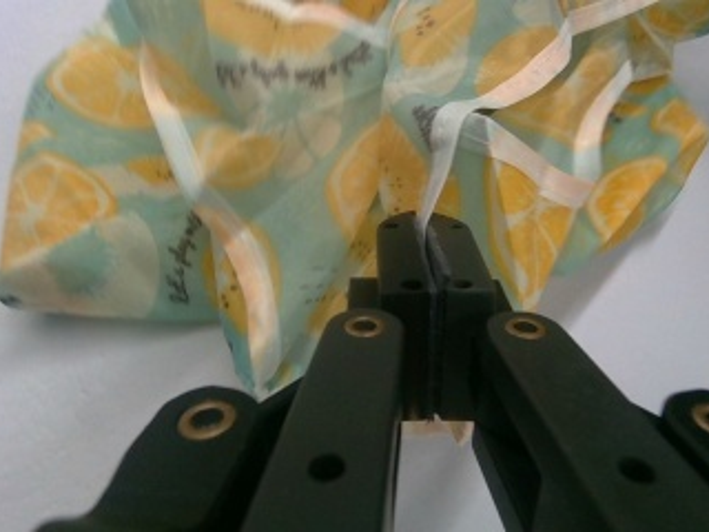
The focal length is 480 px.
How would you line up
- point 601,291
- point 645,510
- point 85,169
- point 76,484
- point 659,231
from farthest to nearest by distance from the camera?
point 659,231
point 601,291
point 85,169
point 76,484
point 645,510

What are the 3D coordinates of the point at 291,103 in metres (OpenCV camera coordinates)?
(-0.017, -0.045, 0.133)

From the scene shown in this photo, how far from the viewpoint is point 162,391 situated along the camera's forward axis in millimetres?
151

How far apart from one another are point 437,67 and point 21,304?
13.9cm

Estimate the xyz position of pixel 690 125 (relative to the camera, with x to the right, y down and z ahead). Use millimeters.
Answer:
(148, -62, 202)

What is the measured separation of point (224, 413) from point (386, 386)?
0.070 ft

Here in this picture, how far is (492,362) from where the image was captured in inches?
2.83

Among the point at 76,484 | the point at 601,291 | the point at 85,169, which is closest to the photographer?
the point at 76,484

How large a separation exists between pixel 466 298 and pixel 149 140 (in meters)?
0.15

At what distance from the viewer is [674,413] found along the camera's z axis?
0.190 ft

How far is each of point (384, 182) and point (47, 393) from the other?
117mm

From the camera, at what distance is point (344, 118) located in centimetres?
13.7

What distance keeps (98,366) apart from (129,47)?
0.438 ft

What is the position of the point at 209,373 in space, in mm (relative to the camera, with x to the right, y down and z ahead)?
(-46, 34, 156)

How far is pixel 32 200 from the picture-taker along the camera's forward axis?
0.15m

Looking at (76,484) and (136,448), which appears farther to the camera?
(76,484)

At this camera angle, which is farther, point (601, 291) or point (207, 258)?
point (601, 291)

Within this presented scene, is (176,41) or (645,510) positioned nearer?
(645,510)

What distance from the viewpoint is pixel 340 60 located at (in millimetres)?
135

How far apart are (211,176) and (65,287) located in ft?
0.18

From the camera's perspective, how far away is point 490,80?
0.479 feet

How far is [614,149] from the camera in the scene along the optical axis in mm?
197

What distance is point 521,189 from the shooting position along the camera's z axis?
0.478 ft
